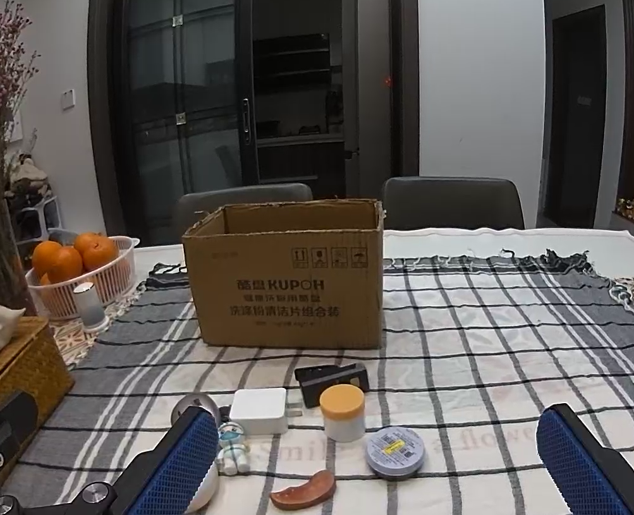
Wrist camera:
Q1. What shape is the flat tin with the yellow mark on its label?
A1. Round, like a disc

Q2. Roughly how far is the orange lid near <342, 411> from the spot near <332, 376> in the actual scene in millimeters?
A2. 63

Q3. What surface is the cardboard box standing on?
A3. A table with a checked cloth

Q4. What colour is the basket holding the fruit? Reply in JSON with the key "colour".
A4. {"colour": "white"}

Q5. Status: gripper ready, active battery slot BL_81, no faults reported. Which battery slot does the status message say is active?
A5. The active battery slot is BL_81.

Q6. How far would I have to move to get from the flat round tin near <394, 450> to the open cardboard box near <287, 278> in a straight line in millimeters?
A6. 220

